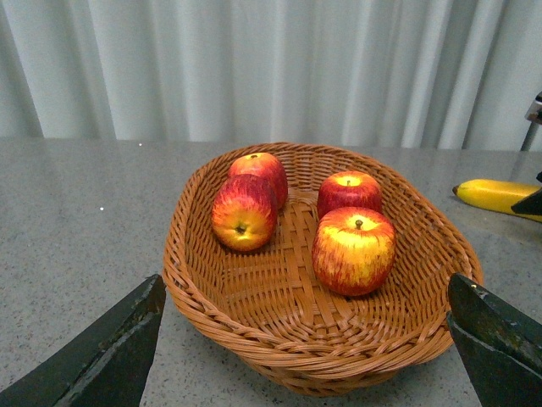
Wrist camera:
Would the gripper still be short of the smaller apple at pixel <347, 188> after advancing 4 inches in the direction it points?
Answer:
yes
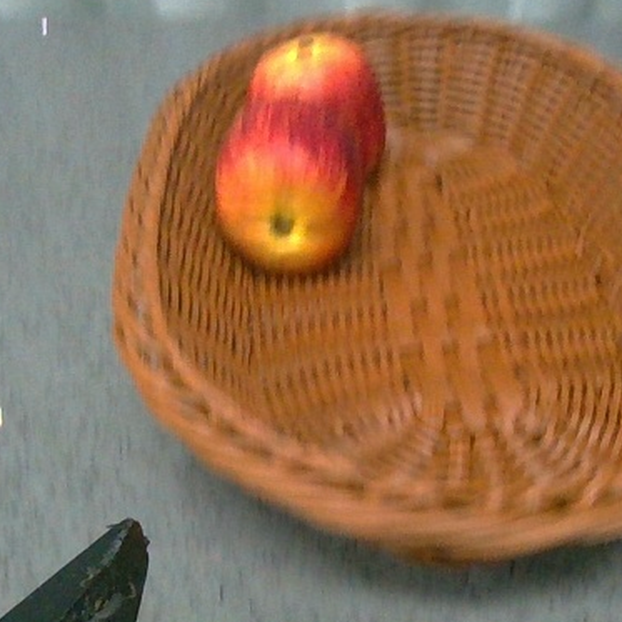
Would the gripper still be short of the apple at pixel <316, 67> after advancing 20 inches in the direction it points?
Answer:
no
